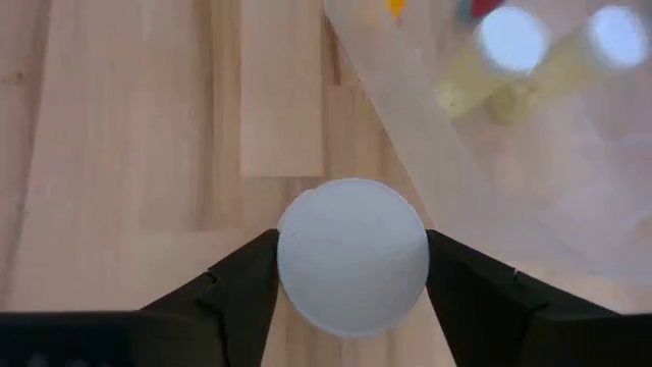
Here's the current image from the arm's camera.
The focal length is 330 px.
### How far is pixel (481,72) from where the picture was taken?
Approximately 0.128 meters

### How far does pixel (372,247) lie from the point of view of this shot?
Approximately 0.100 meters

### From the viewpoint of this shot, is pixel (426,27) under 0.1 meters away? Write 1 for yes and 0 for no.
0

### Between pixel (481,72) and pixel (389,67), what's the distance?
Approximately 0.069 meters

### At what distance from the camera does pixel (206,237) appear?
Approximately 0.153 meters

### Find the real distance, not the image one, between pixel (426,27) and pixel (291,318).
Approximately 0.180 meters

